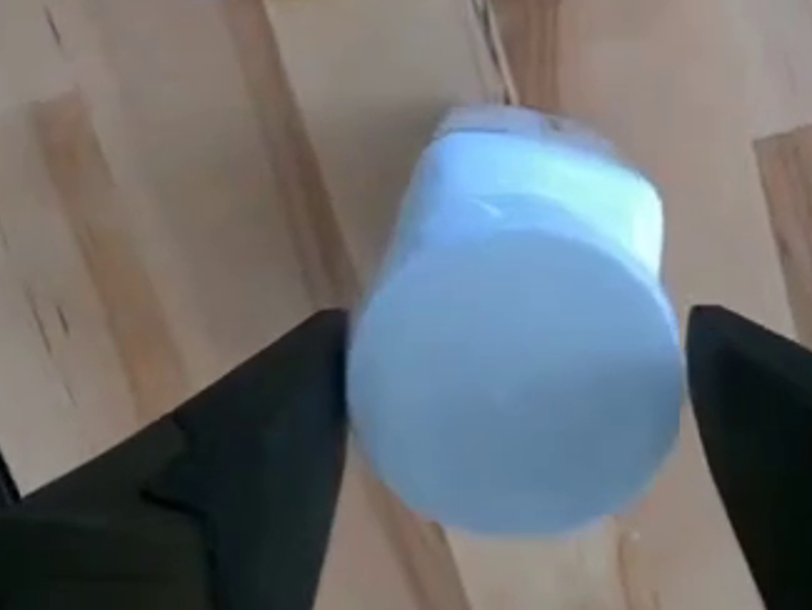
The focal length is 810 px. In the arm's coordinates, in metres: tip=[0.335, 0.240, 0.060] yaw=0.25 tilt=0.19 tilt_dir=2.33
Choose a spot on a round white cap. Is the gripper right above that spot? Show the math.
Round white cap: at (515, 371)
Going straight down, the gripper lands at: (536, 340)
Gap right in the image ≈ -0.002 m
Gap up in the image ≈ 0.004 m
Image right, in the arm's axes = (cos(yaw), sin(yaw)) = (cos(0.25), sin(0.25)) = (0.969, 0.247)
Image up, in the arm's axes = (-sin(yaw), cos(yaw)) = (-0.247, 0.969)
Move = gap right × image right + gap up × image up = -0.002 × (0.969, 0.247) + 0.004 × (-0.247, 0.969) = (-0.003, 0.003) m
Target = tip + move = (0.335, 0.240) + (-0.003, 0.003) = (0.332, 0.243) m
Distance to move = √((-0.003)² + 0.003²) = 0.004 m
Lined up (within 0.02 m)? 0.004 < 0.02, so yes
